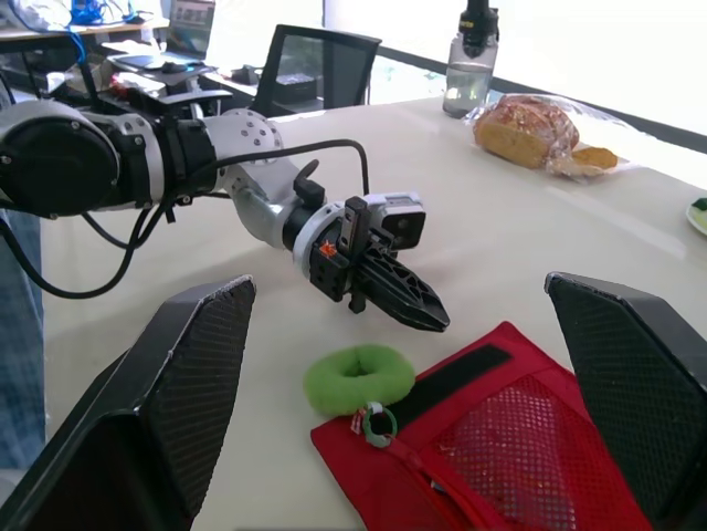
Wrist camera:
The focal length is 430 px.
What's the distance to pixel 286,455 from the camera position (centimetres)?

25.5cm

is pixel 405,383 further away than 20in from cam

no

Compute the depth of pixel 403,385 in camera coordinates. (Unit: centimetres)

28.7cm

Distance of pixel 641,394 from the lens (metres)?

0.068m

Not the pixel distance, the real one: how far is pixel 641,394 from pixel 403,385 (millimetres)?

228mm

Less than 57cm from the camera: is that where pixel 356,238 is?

yes

